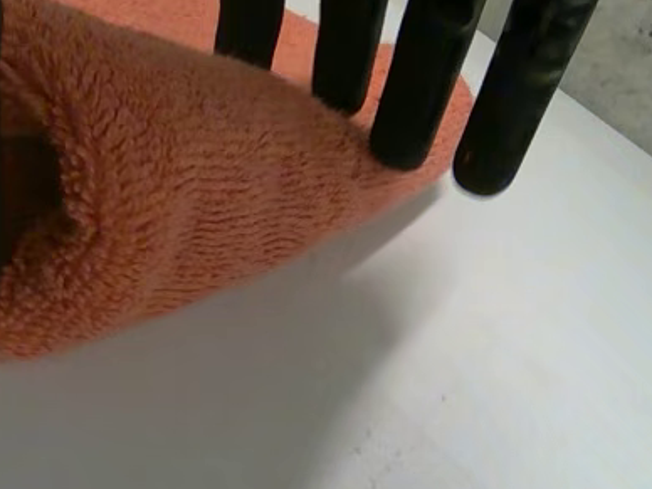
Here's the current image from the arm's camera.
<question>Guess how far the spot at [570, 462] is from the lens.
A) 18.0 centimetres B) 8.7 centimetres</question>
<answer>A) 18.0 centimetres</answer>
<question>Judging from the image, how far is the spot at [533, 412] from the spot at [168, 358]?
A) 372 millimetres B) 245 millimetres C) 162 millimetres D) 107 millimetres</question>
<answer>D) 107 millimetres</answer>
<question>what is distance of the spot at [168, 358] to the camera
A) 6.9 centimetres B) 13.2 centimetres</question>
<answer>B) 13.2 centimetres</answer>
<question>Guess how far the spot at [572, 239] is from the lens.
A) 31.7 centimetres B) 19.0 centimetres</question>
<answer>A) 31.7 centimetres</answer>
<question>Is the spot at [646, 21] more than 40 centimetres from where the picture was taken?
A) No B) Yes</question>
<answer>B) Yes</answer>
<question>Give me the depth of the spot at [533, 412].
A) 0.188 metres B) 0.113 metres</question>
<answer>A) 0.188 metres</answer>
